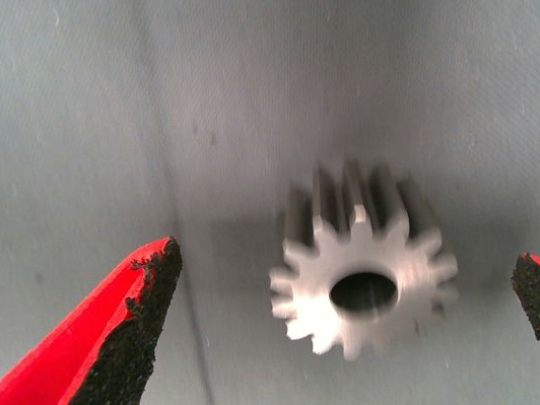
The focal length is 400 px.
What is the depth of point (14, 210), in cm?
10.2
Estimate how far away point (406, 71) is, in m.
0.087
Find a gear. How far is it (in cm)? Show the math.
Location: (364, 277)
Endpoints: (312, 196), (395, 336)
Size in the image = √((395 − 312)² + (336 − 196)²) = 163 px
True size ≈ 3.7 cm
Distance = focal length × true size / size in the image = 400 × 3.7 / 163 = 9.1 cm
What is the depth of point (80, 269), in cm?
11.0
